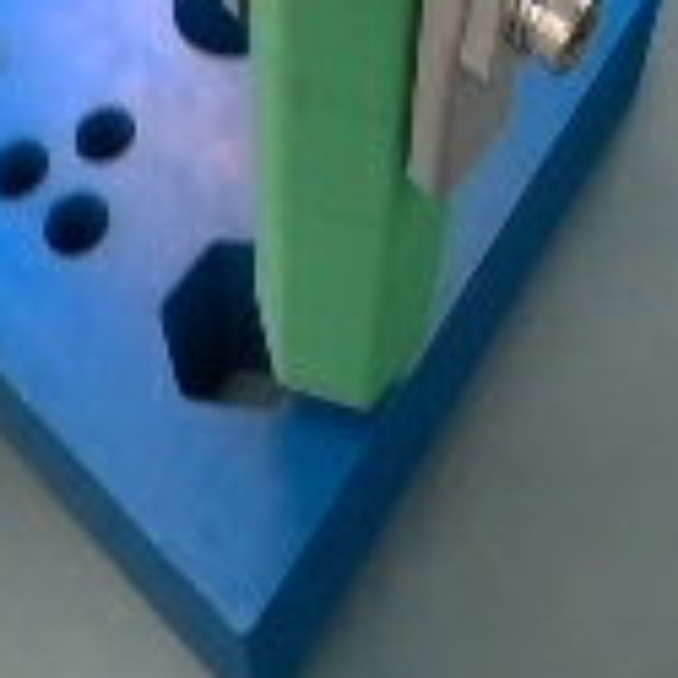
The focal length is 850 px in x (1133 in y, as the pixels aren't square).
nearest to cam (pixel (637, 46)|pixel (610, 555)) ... pixel (610, 555)
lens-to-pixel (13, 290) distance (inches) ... 8.9
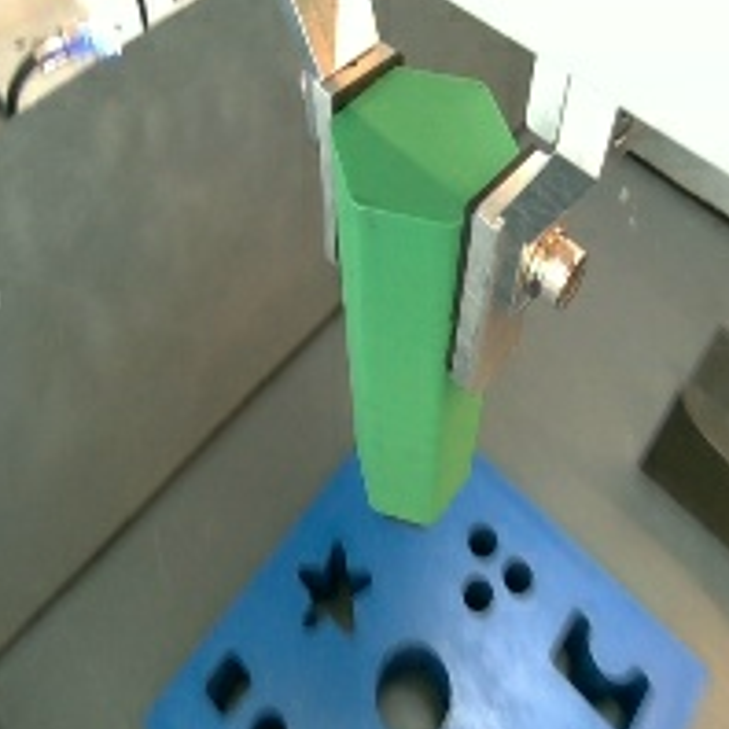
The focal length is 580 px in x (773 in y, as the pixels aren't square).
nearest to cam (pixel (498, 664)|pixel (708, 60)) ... pixel (708, 60)
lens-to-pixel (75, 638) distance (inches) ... 15.3
